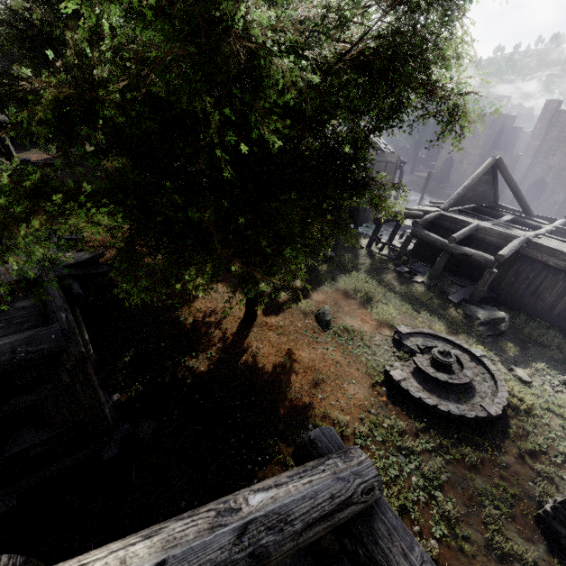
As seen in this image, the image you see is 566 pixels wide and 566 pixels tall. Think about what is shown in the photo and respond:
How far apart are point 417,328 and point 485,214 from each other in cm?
1296

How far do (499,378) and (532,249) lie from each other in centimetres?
810

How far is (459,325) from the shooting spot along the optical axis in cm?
1345

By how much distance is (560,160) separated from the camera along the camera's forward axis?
34.1m

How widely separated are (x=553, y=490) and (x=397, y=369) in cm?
451

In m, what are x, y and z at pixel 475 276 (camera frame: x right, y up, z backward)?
(10.91, 0.36, -16.41)

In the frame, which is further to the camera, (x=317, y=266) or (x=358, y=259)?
(x=358, y=259)

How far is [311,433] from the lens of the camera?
2797 millimetres

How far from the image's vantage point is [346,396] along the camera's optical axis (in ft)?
29.7

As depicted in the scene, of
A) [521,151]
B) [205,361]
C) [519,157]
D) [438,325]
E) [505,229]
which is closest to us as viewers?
[205,361]

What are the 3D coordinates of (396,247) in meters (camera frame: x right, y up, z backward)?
(7.89, 2.45, -20.14)

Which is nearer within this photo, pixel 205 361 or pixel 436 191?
pixel 205 361

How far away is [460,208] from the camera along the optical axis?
1884 cm

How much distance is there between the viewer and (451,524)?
645 centimetres

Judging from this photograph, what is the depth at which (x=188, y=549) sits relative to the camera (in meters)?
1.44

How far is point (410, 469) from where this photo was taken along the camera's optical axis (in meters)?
7.41

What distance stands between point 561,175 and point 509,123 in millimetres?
11692

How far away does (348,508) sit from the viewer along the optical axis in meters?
1.97

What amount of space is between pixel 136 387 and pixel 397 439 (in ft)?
24.5

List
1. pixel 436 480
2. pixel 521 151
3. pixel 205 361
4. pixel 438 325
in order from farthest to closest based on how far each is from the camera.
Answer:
pixel 521 151
pixel 438 325
pixel 205 361
pixel 436 480

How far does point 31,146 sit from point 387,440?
40.6 meters

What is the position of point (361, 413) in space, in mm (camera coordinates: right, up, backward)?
(2350, -3887, -8562)

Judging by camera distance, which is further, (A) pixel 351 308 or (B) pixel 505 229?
(B) pixel 505 229
